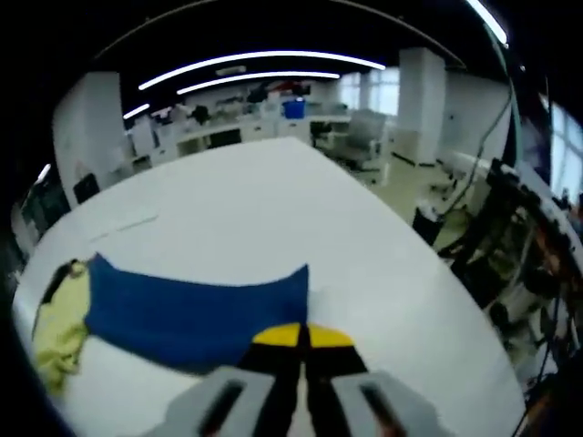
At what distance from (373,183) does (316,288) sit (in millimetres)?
2487

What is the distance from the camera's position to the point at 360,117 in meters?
1.908

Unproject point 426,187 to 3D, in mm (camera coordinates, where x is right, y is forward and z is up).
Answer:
(1890, 2352, 710)

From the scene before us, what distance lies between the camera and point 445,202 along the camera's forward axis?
2005mm

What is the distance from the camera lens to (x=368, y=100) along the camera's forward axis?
13.696 feet

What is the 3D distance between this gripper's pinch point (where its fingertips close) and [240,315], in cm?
7.1

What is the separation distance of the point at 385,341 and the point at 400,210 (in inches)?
78.79

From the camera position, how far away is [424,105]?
94.94 inches

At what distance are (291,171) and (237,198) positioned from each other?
0.172 m

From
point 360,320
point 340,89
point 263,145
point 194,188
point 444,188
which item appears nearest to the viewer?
point 360,320

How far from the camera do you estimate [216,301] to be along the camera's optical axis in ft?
0.557

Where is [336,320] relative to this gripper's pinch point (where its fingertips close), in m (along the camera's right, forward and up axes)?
(0.022, 0.035, -0.025)

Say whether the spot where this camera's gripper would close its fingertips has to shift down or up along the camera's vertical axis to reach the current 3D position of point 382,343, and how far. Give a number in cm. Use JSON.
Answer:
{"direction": "down", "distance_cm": 4.2}

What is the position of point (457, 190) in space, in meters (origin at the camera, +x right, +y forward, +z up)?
(2.292, 2.039, 0.638)

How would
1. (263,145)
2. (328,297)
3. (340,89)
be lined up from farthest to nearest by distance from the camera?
(340,89), (263,145), (328,297)

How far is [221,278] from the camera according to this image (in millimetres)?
206

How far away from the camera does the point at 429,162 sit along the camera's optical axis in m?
3.144

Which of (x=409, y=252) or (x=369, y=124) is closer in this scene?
(x=409, y=252)

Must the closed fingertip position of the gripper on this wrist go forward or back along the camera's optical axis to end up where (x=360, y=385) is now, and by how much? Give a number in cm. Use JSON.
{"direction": "back", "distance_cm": 7.8}

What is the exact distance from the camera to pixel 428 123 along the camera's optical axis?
263.6 cm

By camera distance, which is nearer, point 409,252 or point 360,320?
point 360,320

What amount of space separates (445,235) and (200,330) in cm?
210.3

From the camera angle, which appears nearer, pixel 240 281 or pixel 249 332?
pixel 249 332

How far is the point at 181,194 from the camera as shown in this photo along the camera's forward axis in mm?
407

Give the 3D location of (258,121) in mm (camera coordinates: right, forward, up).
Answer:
(-494, 1930, 1329)

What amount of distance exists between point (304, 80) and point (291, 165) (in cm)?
672.8

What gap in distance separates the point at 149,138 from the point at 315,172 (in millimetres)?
2396
